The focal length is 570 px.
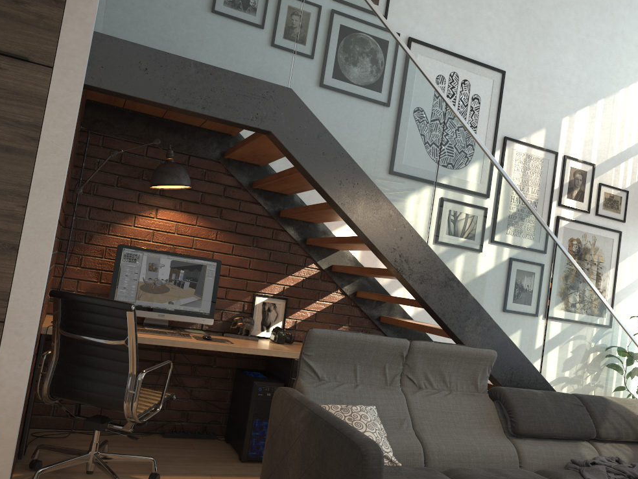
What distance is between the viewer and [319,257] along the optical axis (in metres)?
4.56

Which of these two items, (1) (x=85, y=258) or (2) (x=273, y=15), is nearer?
(2) (x=273, y=15)

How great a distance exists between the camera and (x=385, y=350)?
10.7 feet

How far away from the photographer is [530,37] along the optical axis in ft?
17.9

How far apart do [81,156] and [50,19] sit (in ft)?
4.70

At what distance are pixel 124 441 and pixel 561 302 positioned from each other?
313cm

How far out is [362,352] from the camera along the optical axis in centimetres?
322

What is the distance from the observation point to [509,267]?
3856mm

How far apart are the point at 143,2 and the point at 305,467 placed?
240 cm

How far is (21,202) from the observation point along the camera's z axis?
8.29ft

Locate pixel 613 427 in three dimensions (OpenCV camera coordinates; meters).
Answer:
(1.87, 1.19, 3.66)

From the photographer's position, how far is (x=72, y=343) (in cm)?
293

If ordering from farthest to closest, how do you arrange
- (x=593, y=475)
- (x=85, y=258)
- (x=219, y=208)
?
(x=219, y=208)
(x=85, y=258)
(x=593, y=475)

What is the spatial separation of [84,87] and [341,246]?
6.65 ft

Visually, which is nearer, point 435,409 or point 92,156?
point 435,409

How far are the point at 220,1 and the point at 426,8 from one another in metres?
2.49

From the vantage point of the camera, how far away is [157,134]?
4.07 m

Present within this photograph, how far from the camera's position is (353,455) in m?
2.19

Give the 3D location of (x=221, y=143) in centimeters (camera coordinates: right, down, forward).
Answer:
(-72, -71, 426)

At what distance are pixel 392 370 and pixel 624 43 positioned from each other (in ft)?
15.3

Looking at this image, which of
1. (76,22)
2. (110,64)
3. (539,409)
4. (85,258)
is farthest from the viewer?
(85,258)

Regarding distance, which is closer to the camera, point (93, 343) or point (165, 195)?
point (93, 343)

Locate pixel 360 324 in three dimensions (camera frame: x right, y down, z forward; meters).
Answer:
(0.34, 0.69, 4.71)
